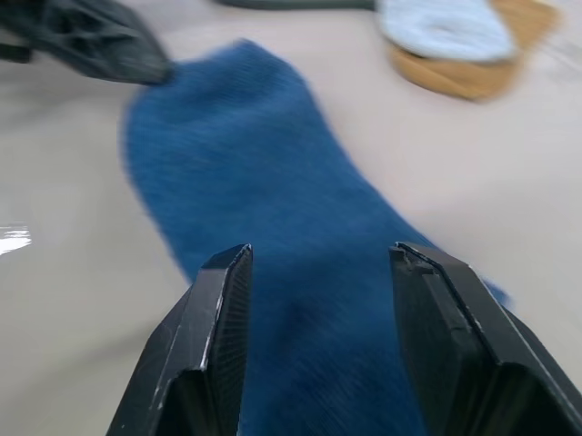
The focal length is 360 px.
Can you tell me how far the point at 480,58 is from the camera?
0.200 meters

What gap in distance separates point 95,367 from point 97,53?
4.32 inches

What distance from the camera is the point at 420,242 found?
13.3 cm

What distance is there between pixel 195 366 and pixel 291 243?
7.1cm

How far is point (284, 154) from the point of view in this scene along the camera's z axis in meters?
0.134

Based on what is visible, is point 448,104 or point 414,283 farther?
point 448,104

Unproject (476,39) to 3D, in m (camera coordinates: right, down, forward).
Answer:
(0.113, -0.107, 0.212)

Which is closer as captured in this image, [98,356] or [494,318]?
[494,318]

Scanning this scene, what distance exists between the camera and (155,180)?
137 millimetres

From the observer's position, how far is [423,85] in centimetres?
19.8

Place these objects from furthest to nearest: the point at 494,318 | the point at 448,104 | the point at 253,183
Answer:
the point at 448,104, the point at 253,183, the point at 494,318

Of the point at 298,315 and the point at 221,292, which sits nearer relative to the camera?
the point at 221,292

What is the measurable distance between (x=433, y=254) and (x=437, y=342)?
2.3 centimetres

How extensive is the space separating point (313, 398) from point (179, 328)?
1.84 inches

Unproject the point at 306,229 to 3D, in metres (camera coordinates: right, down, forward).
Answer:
(0.007, 0.004, 0.128)

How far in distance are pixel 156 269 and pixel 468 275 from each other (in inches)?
3.92

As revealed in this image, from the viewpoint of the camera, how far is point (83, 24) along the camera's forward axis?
0.130 m

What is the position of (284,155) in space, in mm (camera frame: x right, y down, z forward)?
(-1, -23, 134)

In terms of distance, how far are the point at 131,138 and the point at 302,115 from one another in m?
0.071

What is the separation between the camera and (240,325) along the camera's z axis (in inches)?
3.05

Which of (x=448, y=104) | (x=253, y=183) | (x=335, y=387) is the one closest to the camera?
(x=335, y=387)

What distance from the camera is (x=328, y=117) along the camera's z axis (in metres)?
0.178

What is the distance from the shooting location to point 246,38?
215mm
